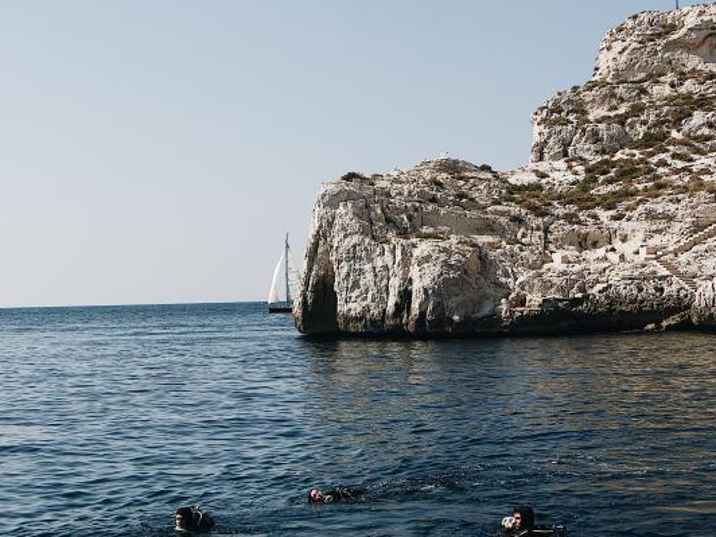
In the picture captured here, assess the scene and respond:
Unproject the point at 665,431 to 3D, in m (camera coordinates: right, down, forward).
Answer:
(8.78, 4.66, 26.57)

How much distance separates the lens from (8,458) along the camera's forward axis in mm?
27163

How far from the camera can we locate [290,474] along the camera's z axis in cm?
2368

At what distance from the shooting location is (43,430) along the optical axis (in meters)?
32.8

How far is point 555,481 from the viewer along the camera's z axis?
2134 centimetres

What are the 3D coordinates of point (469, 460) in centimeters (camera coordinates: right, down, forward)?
(289, 502, 2406)

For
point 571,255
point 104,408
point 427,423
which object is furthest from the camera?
point 571,255

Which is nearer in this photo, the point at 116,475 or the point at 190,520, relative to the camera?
the point at 190,520

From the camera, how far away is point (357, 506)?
19801 millimetres

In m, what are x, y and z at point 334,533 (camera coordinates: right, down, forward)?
(-0.46, 5.12, 17.69)

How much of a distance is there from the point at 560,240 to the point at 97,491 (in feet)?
185

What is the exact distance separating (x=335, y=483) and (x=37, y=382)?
33.6m

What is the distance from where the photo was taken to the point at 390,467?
78.3 feet

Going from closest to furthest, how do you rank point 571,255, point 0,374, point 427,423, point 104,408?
1. point 427,423
2. point 104,408
3. point 0,374
4. point 571,255

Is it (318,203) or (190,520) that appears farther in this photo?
(318,203)

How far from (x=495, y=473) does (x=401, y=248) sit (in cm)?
4466

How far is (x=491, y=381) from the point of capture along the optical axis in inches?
1568

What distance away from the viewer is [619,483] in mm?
20693

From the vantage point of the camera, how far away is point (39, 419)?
3563 cm

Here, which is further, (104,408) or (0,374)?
(0,374)

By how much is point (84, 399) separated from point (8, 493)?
20485 millimetres

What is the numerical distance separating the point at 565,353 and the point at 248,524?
3391cm

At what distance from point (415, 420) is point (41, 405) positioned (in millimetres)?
18115
